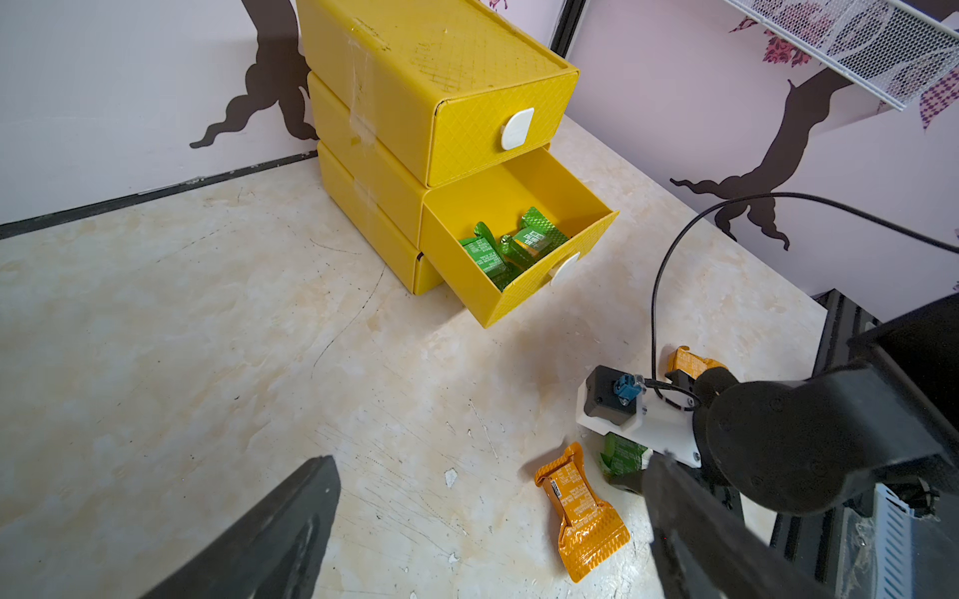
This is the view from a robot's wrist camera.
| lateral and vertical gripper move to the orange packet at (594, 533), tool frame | Right: 3.8in and down: 8.8in. |
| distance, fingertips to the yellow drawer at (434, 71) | 10.5in. |
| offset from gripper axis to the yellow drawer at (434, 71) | Left: 1.5in and up: 4.3in. |
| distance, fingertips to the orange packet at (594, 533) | 10.5in. |
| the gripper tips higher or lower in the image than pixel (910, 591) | Higher. |
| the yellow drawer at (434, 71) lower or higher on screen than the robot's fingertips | Higher. |
